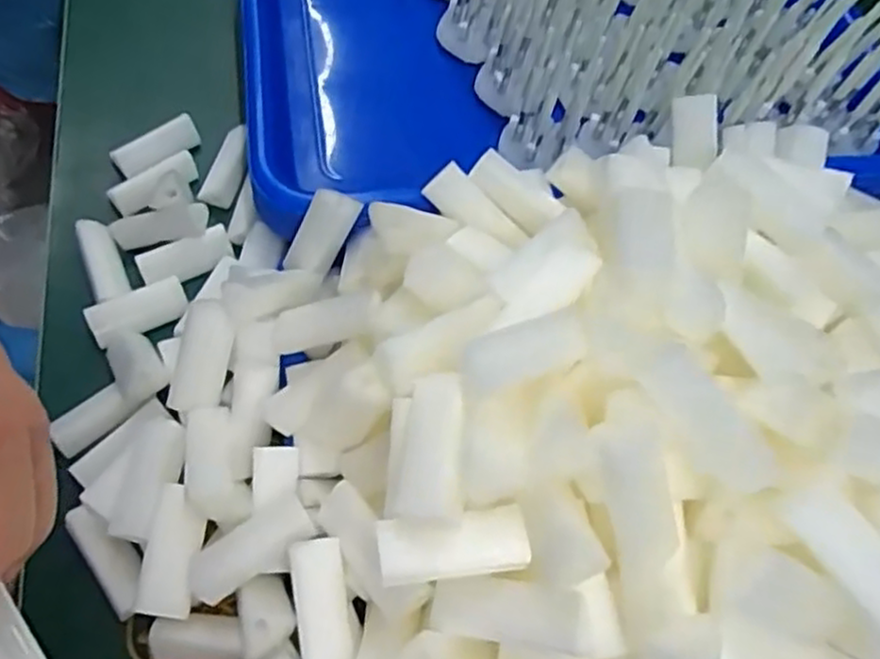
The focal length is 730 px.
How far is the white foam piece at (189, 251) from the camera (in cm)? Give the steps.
Edge pixels: (140, 276), (230, 242)
True span ≈ 4.7 cm
Span in pixels = √((230 - 140)² + (276 - 242)²) = 96 px
Depth = focal length · true span / span in pixels = 730 · 4.7 / 96 = 35.7 cm
